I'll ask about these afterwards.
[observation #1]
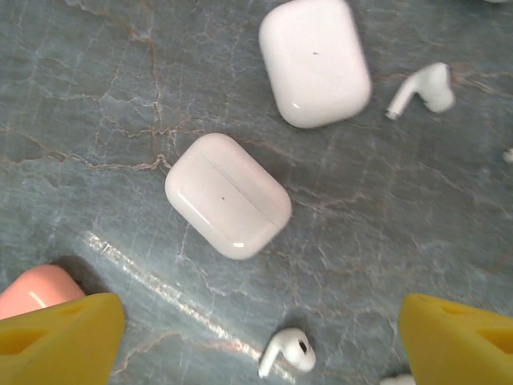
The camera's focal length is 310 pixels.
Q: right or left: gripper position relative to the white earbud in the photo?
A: left
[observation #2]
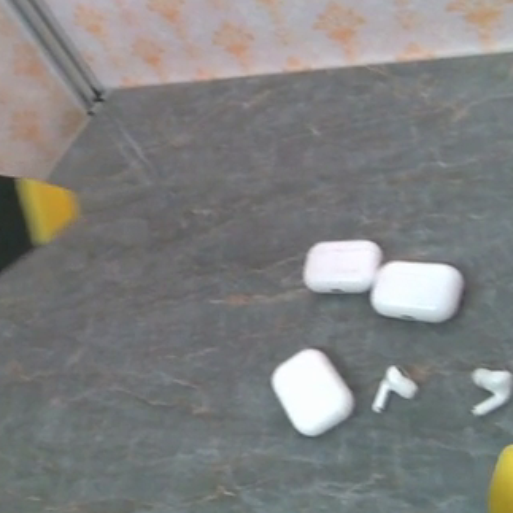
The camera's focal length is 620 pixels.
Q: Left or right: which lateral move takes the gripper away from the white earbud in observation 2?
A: left
